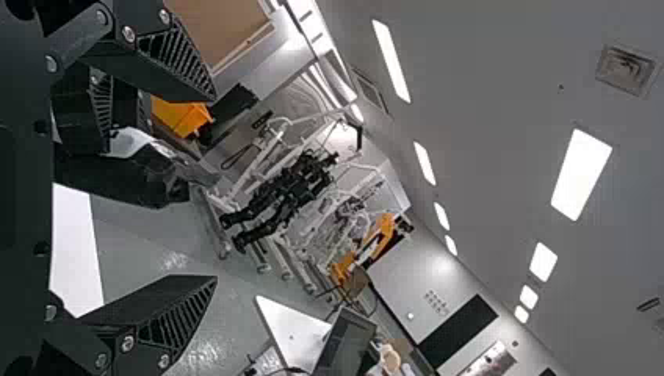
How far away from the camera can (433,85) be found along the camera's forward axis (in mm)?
3800

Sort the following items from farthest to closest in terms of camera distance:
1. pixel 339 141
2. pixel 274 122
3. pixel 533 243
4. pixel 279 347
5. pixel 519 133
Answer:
pixel 339 141, pixel 533 243, pixel 274 122, pixel 519 133, pixel 279 347

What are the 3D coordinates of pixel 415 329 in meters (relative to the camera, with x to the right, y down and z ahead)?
(1.699, 3.111, 7.345)

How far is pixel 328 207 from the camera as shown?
5.466 m

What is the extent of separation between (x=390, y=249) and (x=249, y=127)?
412.7cm

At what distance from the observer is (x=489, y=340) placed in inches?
293.07

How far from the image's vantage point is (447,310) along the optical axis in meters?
7.383

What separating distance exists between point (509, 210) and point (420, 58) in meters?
2.283

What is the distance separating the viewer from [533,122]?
9.187 feet

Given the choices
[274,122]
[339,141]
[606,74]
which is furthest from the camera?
[339,141]

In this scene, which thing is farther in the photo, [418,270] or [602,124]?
[418,270]

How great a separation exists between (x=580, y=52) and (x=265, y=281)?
314.9 centimetres

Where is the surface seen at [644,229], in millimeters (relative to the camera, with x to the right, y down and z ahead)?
(2373, 334, 2608)

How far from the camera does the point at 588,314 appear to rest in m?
4.618

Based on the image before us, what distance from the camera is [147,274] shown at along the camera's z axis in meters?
1.980

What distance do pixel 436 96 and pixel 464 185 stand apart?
5.670 ft

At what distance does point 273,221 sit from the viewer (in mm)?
3464

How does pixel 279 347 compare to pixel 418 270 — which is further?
pixel 418 270

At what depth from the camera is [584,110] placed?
2266 millimetres

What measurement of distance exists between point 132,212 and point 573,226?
12.979 ft

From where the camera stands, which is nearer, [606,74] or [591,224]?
[606,74]

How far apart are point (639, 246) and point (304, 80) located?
4.328 meters

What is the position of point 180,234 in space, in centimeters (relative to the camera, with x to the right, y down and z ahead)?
(-122.2, 37.4, 264.6)
